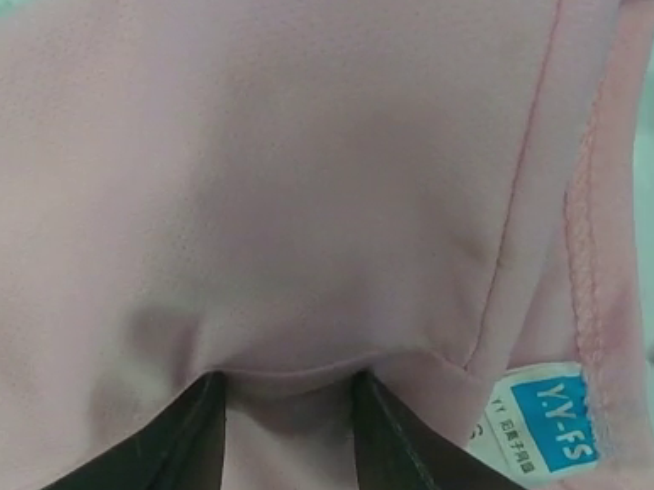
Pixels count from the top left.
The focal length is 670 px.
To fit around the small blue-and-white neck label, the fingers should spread 2.8 centimetres.
